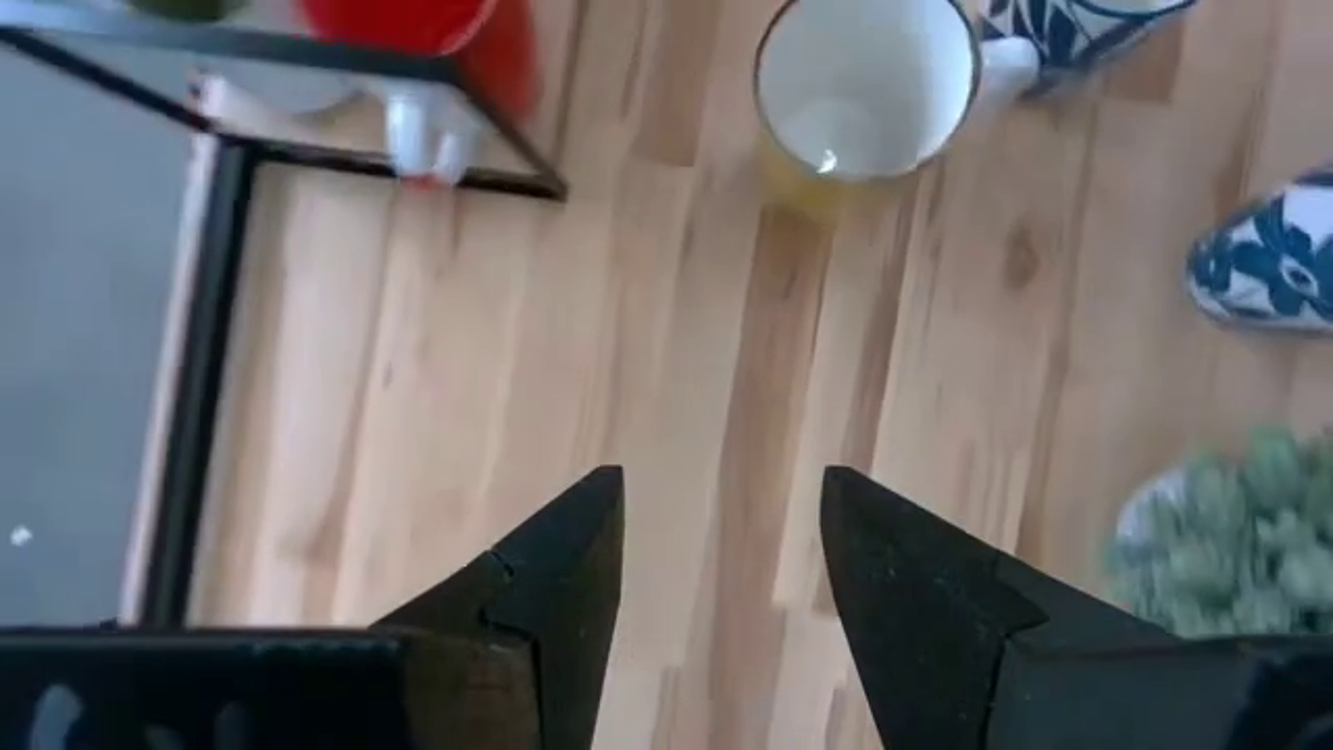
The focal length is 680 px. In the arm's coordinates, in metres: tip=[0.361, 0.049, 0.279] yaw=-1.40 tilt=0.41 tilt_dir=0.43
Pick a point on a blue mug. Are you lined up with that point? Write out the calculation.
Blue mug: at (1075, 51)
Where the gripper would land: (745, 436)
Gap right in the image ≈ 0.155 m
Gap up in the image ≈ 0.183 m
Image right, in the arm's axes = (cos(yaw), sin(yaw)) = (cos(-1.40), sin(-1.40)) = (0.170, -0.985)
Image up, in the arm's axes = (-sin(yaw), cos(yaw)) = (0.985, 0.170)
Move = gap right * image right + gap up * image up = 0.155 * (0.170, -0.985) + 0.183 * (0.985, 0.170) = (0.207, -0.122) m
New position = tip + move = (0.361, 0.049) + (0.207, -0.122) = (0.568, -0.073) m
Distance to move = sqrt(0.207^2 + (-0.122)^2) = 0.240 m
Lined up (within 0.02 m)? 0.240 >= 0.02, so no
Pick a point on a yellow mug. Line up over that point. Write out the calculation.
Yellow mug: at (877, 69)
Where the gripper would land: (745, 436)
Gap right in the image ≈ 0.060 m
Gap up in the image ≈ 0.163 m
Image right, in the arm's axes = (cos(yaw), sin(yaw)) = (cos(-1.40), sin(-1.40)) = (0.170, -0.985)
Image up, in the arm's axes = (-sin(yaw), cos(yaw)) = (0.985, 0.170)
Move = gap right * image right + gap up * image up = 0.060 * (0.170, -0.985) + 0.163 * (0.985, 0.170) = (0.171, -0.031) m
New position = tip + move = (0.361, 0.049) + (0.171, -0.031) = (0.532, 0.018) m
Distance to move = sqrt(0.171^2 + (-0.031)^2) = 0.174 m
Already lined up (within 0.02 m)? 0.174 >= 0.02, so no
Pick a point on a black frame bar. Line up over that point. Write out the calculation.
Black frame bar: at (230, 209)
Where the gripper would land: (745, 436)
Gap right in the image ≈ -0.317 m
Gap up in the image ≈ 0.140 m
Image right, in the arm's axes = (cos(yaw), sin(yaw)) = (cos(-1.40), sin(-1.40)) = (0.170, -0.985)
Image up, in the arm's axes = (-sin(yaw), cos(yaw)) = (0.985, 0.170)
Move = gap right * image right + gap up * image up = -0.317 * (0.170, -0.985) + 0.140 * (0.985, 0.170) = (0.084, 0.336) m
New position = tip + move = (0.361, 0.049) + (0.084, 0.336) = (0.445, 0.385) m
Distance to move = sqrt(0.084^2 + 0.336^2) = 0.346 m
Already lined up (within 0.02 m)? 0.346 >= 0.02, so no
